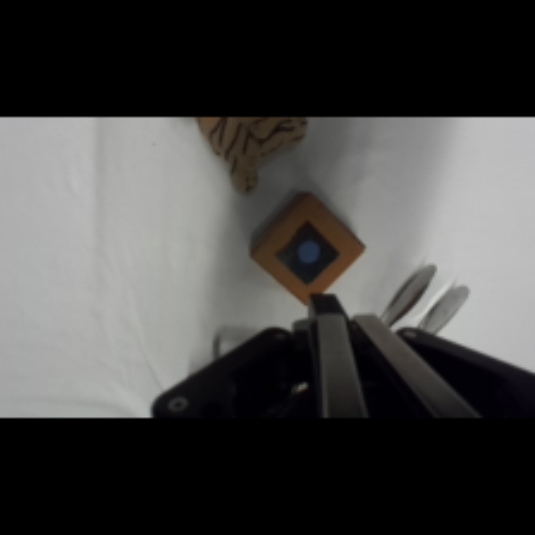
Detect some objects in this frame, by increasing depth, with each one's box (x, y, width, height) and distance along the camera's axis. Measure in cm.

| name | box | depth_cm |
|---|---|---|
| tiger plush toy | [198, 117, 110, 76] | 23.8 |
| orange wooden box | [251, 193, 114, 113] | 30.4 |
| silver metal spoon | [382, 265, 55, 62] | 36.9 |
| silver metal spoon | [418, 287, 53, 47] | 37.9 |

